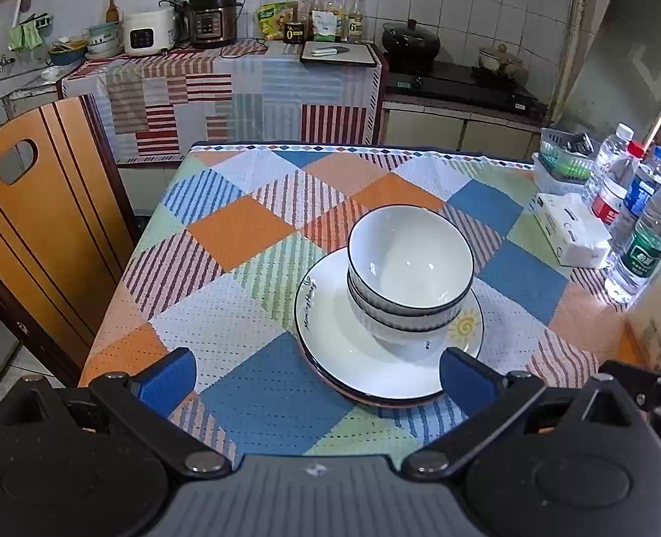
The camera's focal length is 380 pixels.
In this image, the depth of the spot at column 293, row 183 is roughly 64.0 cm.
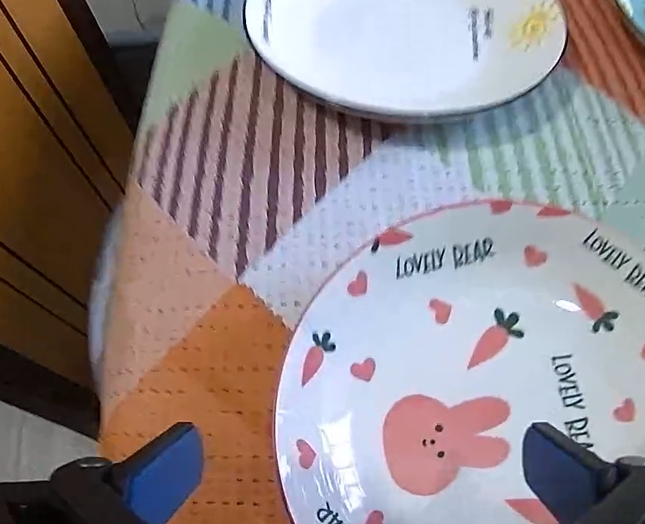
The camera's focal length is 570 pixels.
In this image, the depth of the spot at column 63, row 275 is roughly 51.9 cm.
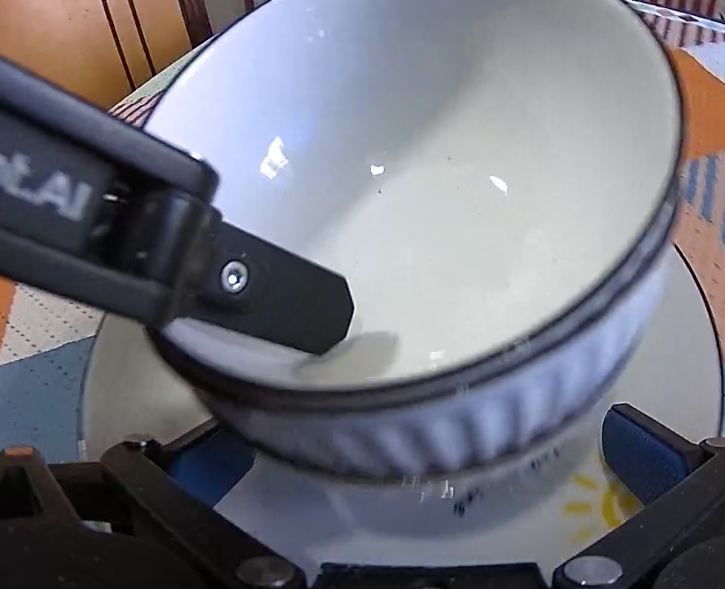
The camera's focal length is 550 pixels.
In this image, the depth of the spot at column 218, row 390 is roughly 8.4 cm.
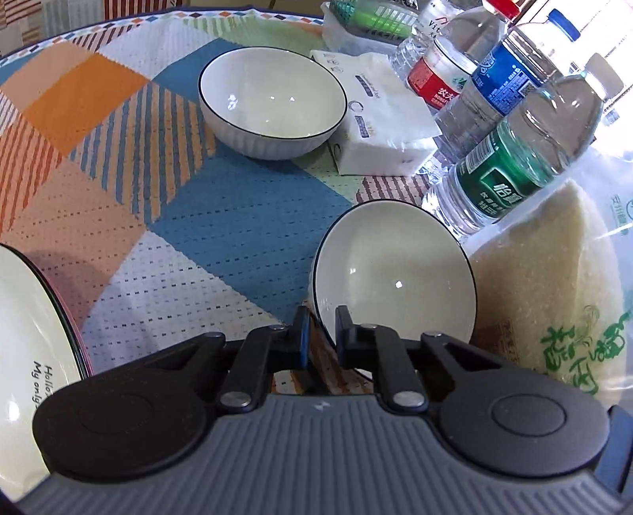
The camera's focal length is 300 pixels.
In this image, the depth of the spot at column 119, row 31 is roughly 24.9 cm.
